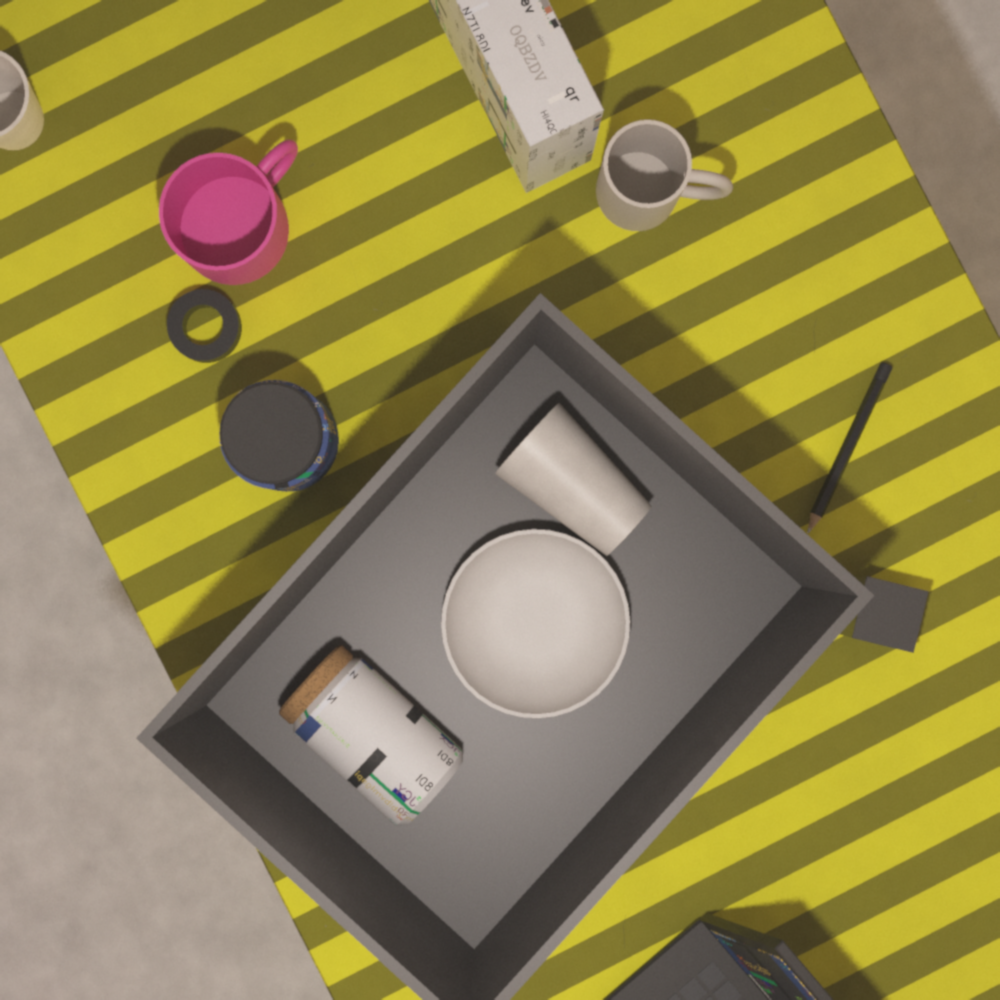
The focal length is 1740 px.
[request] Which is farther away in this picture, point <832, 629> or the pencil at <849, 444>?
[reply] pencil at <849, 444>
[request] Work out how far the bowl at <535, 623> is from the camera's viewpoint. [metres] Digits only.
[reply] 1.37
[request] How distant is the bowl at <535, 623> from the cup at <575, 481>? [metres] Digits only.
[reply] 0.13
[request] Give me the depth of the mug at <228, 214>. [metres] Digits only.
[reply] 1.38
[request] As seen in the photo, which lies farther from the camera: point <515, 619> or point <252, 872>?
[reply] point <252, 872>
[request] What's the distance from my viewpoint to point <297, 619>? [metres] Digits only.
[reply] 1.37
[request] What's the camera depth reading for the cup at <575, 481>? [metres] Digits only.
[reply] 1.31
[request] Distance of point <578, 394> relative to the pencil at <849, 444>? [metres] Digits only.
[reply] 0.22
